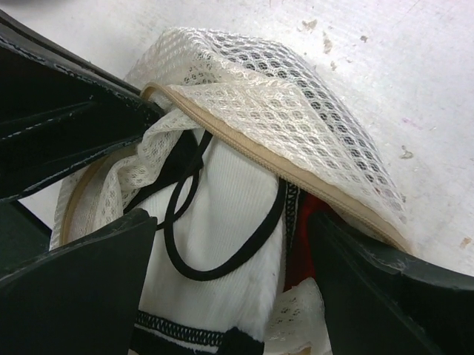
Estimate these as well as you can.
To bring the tool in line with the tan zipper located at (x=263, y=157), nudge it right.
The depth of the tan zipper located at (x=263, y=157) is 0.11 metres.
